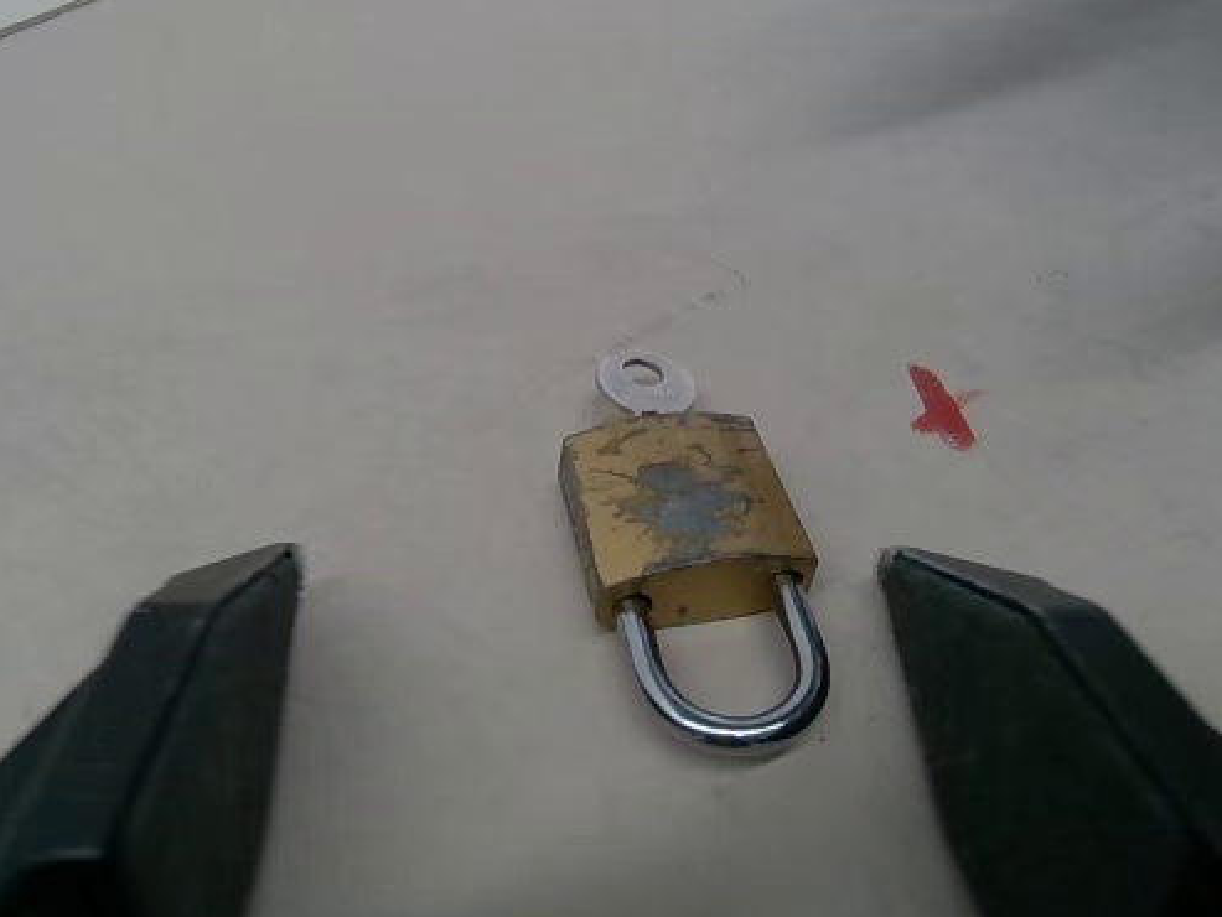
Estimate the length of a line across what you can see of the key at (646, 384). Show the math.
Actual size ≈ 1.2 cm
Endpoints: (598, 384), (692, 384)
Apparent size = 692 - 598 = 94 px
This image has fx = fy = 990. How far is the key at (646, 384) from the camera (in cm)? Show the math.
Depth = focal length · actual size / apparent size = 990 · 1.2 / 94 = 12.6 cm
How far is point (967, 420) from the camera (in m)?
0.119
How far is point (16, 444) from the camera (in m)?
0.121
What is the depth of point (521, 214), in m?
0.152
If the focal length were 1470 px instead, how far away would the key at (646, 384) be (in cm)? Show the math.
Depth = focal length · actual size / apparent size = 1470 · 1.2 / 94 = 18.8 cm
